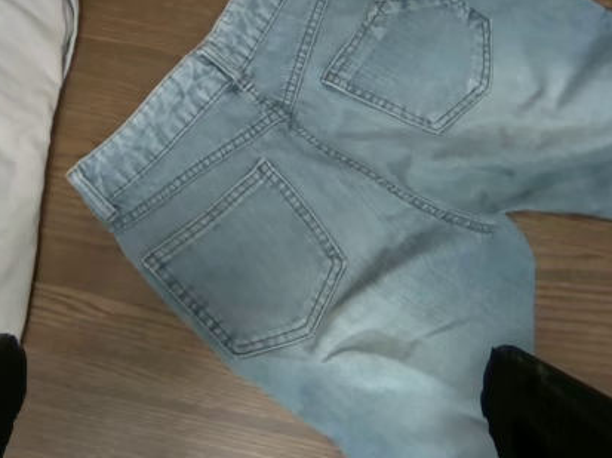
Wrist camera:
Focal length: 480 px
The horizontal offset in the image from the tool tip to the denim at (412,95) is 13.4 cm right.
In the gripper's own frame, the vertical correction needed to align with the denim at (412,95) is 3.6 cm down.
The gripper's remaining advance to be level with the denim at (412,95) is 34.2 cm.
